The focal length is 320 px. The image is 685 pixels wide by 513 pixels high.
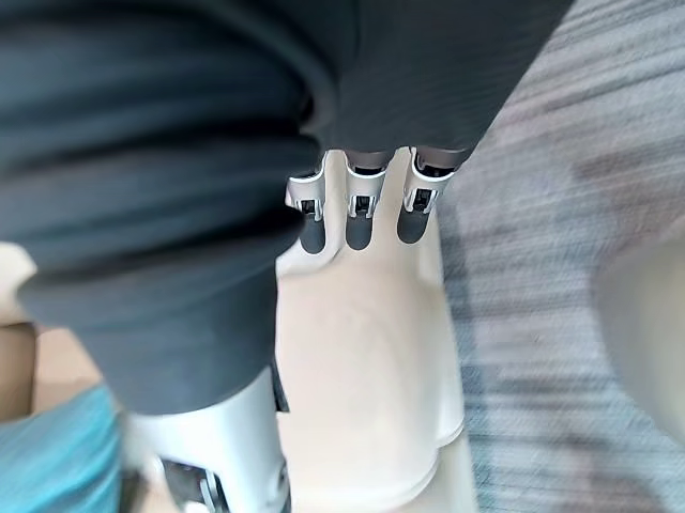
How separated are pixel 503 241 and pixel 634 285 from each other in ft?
0.58

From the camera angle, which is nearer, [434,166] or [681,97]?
[434,166]

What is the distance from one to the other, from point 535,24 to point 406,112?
2.9 centimetres

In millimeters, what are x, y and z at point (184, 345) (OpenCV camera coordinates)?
(-28, 14, 61)

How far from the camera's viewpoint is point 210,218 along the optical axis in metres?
0.06

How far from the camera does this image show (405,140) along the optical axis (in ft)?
0.29

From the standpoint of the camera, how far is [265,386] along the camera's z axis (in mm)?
78

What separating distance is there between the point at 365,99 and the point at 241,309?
0.05 metres

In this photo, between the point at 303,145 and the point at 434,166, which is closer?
the point at 303,145

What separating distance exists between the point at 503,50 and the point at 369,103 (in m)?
0.03

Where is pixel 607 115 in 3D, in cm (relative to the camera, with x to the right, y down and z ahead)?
(41.4, -23.5, 48.9)

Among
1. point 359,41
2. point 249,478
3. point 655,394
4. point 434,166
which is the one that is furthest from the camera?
point 655,394

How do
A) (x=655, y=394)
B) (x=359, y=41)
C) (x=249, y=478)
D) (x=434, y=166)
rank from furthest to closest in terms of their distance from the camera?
1. (x=655, y=394)
2. (x=434, y=166)
3. (x=249, y=478)
4. (x=359, y=41)

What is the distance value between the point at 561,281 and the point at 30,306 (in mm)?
585

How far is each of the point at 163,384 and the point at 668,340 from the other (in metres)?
0.59

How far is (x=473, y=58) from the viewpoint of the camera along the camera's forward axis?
0.07 m

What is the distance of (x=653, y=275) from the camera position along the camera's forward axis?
43.6 centimetres

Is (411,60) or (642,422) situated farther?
(642,422)

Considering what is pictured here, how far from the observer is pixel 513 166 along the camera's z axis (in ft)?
1.77

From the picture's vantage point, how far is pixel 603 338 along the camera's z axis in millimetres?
455

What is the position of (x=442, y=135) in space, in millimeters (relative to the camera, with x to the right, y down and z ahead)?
(30, -37, 89)

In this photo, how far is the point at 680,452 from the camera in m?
0.40

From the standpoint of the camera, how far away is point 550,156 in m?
0.52
